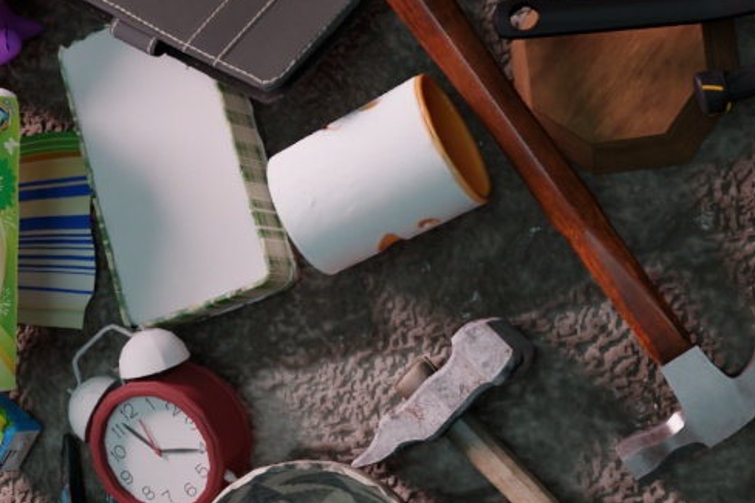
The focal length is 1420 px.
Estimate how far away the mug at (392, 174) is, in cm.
83.0
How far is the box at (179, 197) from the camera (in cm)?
91.6
